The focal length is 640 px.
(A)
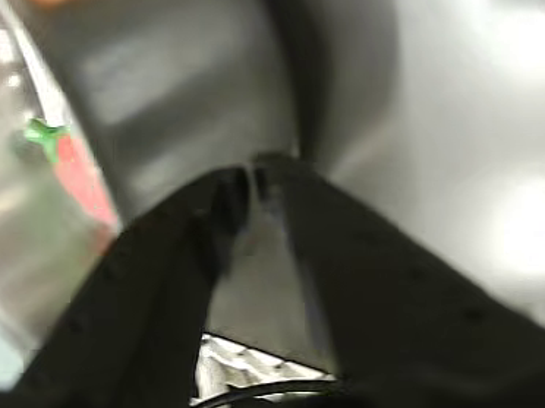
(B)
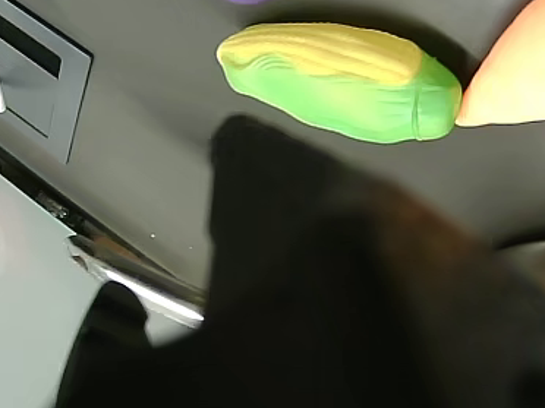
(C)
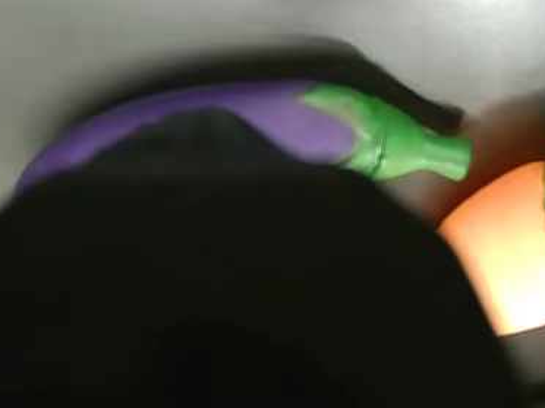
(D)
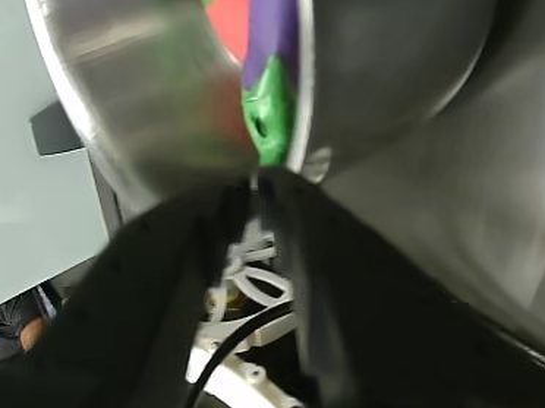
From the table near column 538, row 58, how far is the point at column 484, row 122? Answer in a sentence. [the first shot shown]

It's about 0.031 m.

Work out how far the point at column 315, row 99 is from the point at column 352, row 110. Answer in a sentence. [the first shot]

My estimate is 0.015 m.

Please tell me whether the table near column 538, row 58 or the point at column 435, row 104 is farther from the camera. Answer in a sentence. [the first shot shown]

I'd go with the point at column 435, row 104.

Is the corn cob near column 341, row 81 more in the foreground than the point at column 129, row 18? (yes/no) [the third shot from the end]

Yes

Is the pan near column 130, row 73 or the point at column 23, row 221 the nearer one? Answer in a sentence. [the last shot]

Pretty sure it's the pan near column 130, row 73.

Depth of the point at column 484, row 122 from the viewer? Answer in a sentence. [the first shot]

I'd say 0.189 m.

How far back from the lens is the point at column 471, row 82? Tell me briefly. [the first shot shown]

Depth: 0.183 m.

